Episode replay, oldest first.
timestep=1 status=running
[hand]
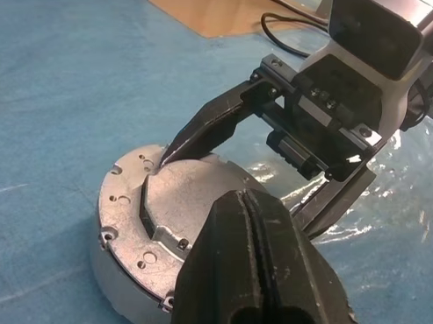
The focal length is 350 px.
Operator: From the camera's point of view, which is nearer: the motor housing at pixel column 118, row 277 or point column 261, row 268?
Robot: Point column 261, row 268
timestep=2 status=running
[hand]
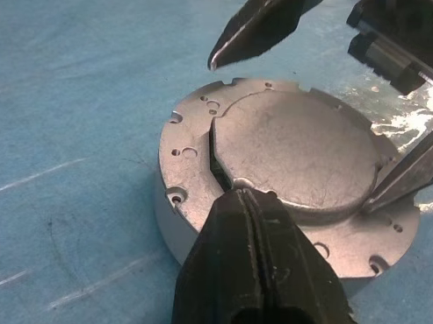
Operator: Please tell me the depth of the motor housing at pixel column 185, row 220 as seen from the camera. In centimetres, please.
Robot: 10.3 centimeters
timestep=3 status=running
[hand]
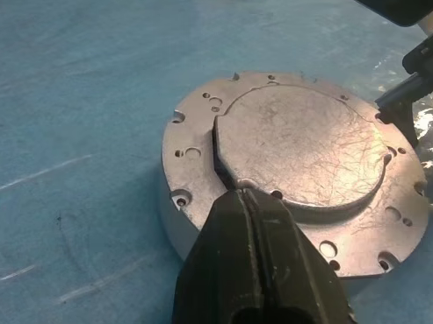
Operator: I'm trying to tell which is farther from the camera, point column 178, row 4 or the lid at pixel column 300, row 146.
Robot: Point column 178, row 4
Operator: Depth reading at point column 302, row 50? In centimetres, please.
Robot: 28.4 centimeters
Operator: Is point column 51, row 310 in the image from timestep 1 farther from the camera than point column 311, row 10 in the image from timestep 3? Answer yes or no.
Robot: No
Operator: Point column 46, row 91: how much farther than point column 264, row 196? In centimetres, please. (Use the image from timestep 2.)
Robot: 8.9 centimeters
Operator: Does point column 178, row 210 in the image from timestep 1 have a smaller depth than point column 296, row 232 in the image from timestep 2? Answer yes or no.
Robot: No
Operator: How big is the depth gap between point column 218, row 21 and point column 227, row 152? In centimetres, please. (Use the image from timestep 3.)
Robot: 16.9 centimeters
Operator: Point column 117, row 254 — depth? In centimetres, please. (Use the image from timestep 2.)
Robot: 12.7 centimeters
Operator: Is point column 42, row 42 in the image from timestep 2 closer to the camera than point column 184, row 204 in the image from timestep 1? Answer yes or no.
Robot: No
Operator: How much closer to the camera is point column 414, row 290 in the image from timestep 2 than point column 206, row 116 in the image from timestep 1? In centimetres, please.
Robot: 3.0 centimeters
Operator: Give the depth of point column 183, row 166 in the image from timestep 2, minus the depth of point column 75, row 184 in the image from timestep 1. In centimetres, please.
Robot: -7.4 centimeters
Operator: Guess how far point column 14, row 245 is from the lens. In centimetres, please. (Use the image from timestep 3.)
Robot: 12.0 centimeters
